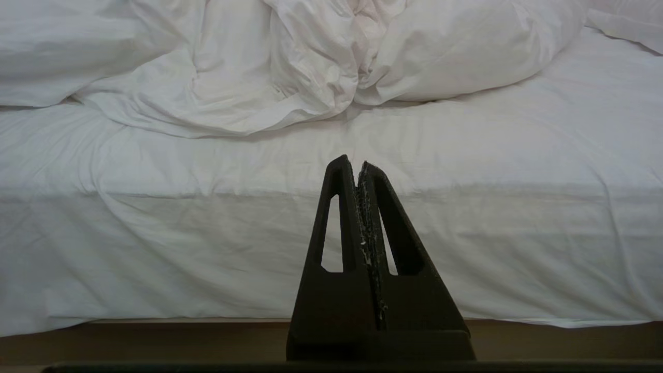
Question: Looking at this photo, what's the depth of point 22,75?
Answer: I'd say 45.3 centimetres.

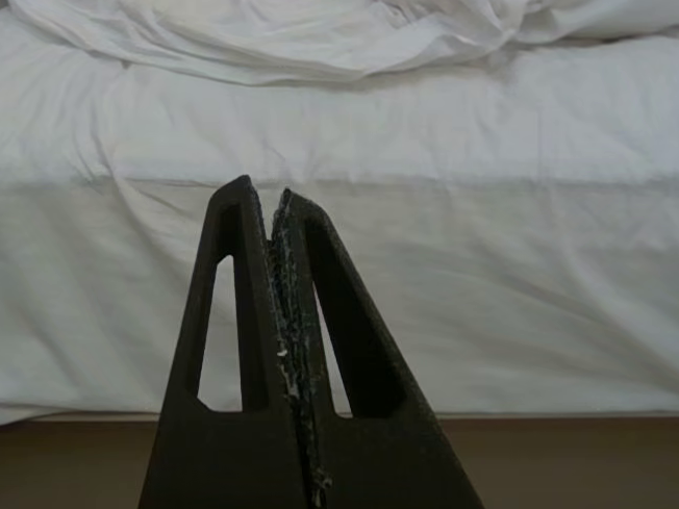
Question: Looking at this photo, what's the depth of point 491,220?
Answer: I'd say 48.9 centimetres.

